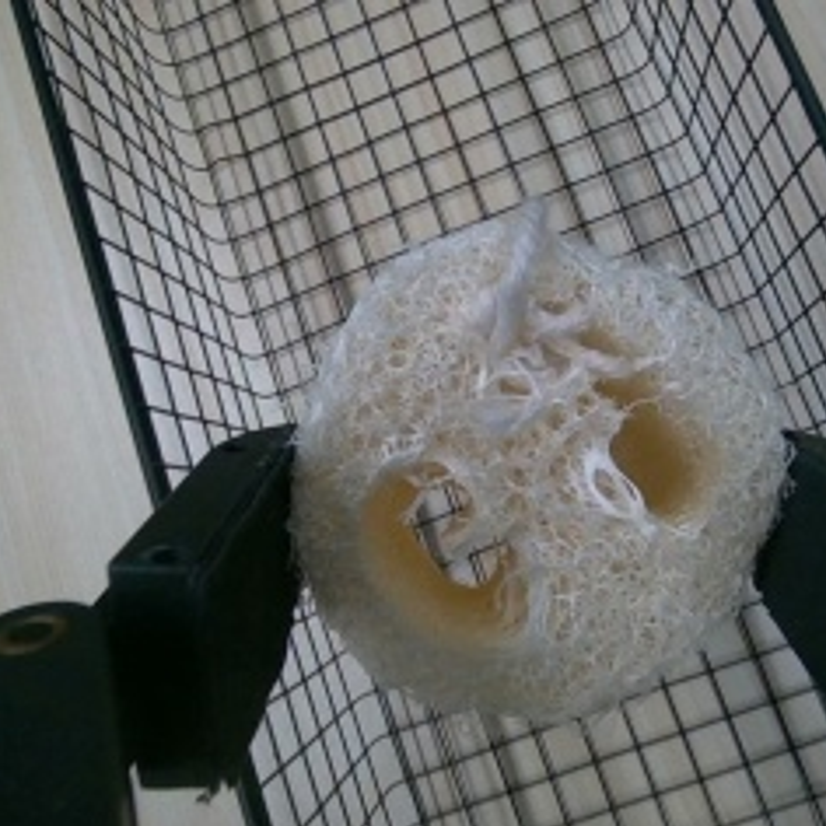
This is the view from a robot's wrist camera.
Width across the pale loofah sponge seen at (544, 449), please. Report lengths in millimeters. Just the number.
49
